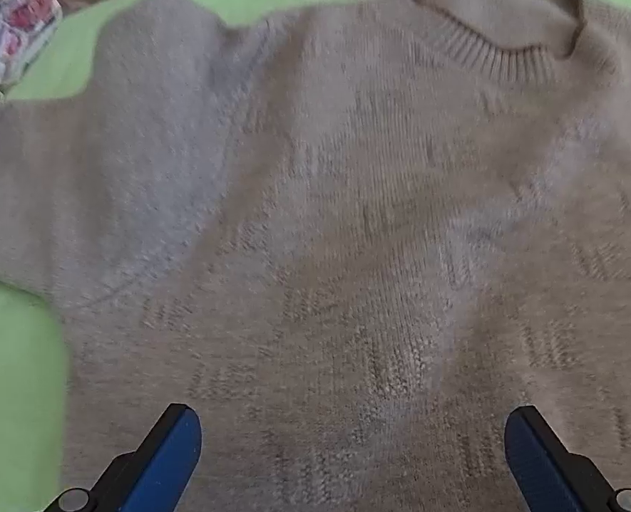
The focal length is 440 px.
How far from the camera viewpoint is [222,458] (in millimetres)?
137

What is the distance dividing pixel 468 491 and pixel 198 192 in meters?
0.17

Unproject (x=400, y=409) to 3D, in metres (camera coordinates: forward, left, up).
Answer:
(0.139, -0.028, -0.052)

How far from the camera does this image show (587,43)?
20.5 centimetres

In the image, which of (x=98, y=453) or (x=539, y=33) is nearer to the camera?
(x=98, y=453)

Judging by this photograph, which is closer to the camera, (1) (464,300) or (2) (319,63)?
(1) (464,300)

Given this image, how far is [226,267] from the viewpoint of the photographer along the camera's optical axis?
0.19m

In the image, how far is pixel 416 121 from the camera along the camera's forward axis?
0.21 meters

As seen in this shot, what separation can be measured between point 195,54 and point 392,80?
10.3cm

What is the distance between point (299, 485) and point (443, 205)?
0.395 ft

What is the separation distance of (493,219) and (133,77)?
0.555ft

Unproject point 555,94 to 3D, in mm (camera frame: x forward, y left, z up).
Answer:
(196, -124, 88)

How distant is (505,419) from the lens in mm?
132

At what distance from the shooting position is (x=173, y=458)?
9.3 centimetres

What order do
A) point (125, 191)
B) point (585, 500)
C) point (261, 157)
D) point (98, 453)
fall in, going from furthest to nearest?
1. point (261, 157)
2. point (125, 191)
3. point (98, 453)
4. point (585, 500)

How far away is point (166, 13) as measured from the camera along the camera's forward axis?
17.7 cm

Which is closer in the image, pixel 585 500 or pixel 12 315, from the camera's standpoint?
pixel 585 500

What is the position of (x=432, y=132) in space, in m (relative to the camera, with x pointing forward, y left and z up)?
(0.205, -0.056, 0.062)

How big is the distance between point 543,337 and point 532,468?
0.246 feet

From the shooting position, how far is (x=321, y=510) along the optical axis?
0.411ft

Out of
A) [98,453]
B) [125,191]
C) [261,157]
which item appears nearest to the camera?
[98,453]

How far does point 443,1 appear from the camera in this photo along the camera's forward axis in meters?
0.23

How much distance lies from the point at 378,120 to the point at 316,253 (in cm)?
8.1
